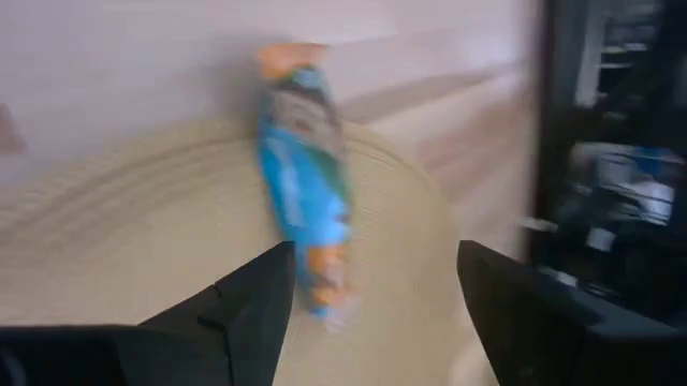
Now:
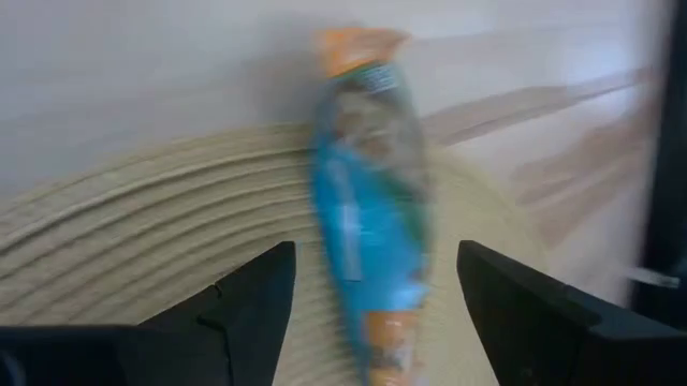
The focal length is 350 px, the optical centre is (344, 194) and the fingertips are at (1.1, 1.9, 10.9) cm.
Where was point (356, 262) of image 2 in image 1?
[299, 213]
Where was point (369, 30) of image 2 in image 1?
[294, 44]
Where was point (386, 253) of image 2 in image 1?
[319, 205]
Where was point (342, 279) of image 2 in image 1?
[289, 224]
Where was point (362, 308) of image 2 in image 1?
[304, 245]
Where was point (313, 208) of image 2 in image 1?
[264, 176]
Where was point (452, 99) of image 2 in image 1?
[364, 89]
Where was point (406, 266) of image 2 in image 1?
[334, 213]
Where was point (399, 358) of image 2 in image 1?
[334, 279]
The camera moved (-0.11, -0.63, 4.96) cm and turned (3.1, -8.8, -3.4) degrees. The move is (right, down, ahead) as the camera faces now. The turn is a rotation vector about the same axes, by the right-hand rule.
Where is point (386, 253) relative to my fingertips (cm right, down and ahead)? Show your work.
Same point in image 1: (319, 205)
Lens distortion: small
With the camera's turn undone = (319, 205) rotated by (-3.1, 8.8, 3.4) degrees = (372, 224)
Disparity in y = 224 - 253 = -29 px
Pixels from centre = 224 - 194 = 30 px
Depth = (focal length · move down - pixels from centre · move ahead) / disparity = (350 · (-0.63) - 30 · 4.96) / (-29) = (-220.5 - 148.8) / (-29) = -369.3 / (-29) = 12.7 cm
Right of the camera = (x - centre x) · depth / focal length = (386 - 344) · 12.7 / 350 = 1.5 cm
Down from the camera = (y - centre y) · depth / focal length = (253 - 194) · 12.7 / 350 = 2.1 cm
Offset = (right, down, depth) - fingertips = (1.5, 2.1, 12.7) - (1.1, 1.9, 10.9) = (0.4, 0.2, 1.8) cm
Between the fingers? no
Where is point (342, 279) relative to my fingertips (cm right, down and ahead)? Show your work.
Same point in image 1: (289, 224)
Lens distortion: small
With the camera's turn undone = (289, 224) rotated by (-3.1, 8.8, 3.4) degrees = (341, 241)
Disparity in y = 241 - 279 = -38 px
Pixels from centre = 241 - 194 = 47 px
Depth = (focal length · move down - pixels from centre · move ahead) / disparity = (350 · (-0.63) - 47 · 4.96) / (-38) = (-220.5 - 233.12) / (-38) = -453.62 / (-38) = 11.9 cm
Right of the camera = (x - centre x) · depth / focal length = (342 - 344) · 11.9 / 350 = -0.1 cm
Down from the camera = (y - centre y) · depth / focal length = (279 - 194) · 11.9 / 350 = 2.9 cm
Offset = (right, down, depth) - fingertips = (-0.1, 2.9, 11.9) - (1.1, 1.9, 10.9) = (-1.2, 1.0, 1.0) cm
Between the fingers? maybe
